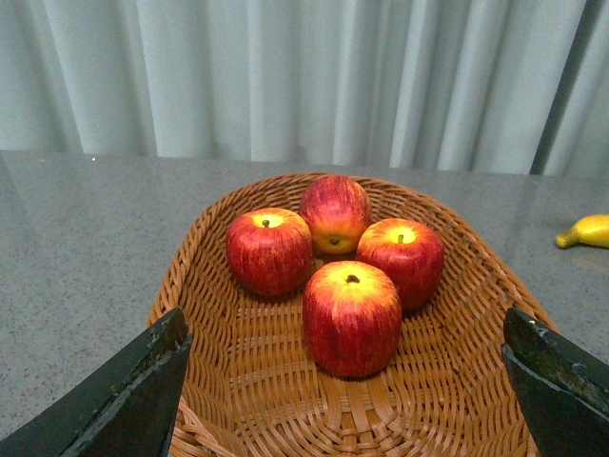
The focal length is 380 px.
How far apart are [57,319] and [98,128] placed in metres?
0.441

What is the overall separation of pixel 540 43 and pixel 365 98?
0.262 m

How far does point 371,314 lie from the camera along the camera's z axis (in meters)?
0.230

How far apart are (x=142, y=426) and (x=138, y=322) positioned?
0.259m

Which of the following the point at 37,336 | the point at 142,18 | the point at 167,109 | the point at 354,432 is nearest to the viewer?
the point at 354,432

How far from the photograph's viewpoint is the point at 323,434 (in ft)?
0.722

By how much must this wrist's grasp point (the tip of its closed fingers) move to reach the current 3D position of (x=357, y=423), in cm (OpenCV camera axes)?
(2.3, 9.2, 12.5)

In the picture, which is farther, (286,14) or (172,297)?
(286,14)

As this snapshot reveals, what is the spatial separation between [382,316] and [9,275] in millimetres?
354

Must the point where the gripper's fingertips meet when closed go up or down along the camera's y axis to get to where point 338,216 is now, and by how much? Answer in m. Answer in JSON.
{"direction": "up", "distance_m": 0.037}

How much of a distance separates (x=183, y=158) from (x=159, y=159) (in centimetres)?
3.9

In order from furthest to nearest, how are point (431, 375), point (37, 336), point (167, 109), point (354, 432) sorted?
point (167, 109) > point (37, 336) > point (431, 375) > point (354, 432)

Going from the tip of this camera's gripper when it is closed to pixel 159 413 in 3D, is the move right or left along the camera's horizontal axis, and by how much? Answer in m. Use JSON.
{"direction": "left", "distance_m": 0.041}

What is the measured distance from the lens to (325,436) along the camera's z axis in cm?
21.9

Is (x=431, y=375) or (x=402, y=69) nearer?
(x=431, y=375)

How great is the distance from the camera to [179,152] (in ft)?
2.149

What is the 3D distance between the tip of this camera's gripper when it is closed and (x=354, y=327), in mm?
133

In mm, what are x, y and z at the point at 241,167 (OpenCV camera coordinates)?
(-104, -111, 627)

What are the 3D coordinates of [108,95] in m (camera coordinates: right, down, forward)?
(-0.329, -0.232, 0.631)

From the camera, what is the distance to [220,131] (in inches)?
27.09

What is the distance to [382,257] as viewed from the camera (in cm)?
28.3

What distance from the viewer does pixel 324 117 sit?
648 mm

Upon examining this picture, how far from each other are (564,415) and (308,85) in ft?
2.055

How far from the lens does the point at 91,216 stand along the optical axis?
465 millimetres

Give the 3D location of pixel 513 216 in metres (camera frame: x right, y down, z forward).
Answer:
(0.277, -0.024, 0.501)

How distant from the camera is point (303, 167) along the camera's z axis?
0.649 meters

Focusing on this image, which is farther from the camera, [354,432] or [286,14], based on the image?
[286,14]
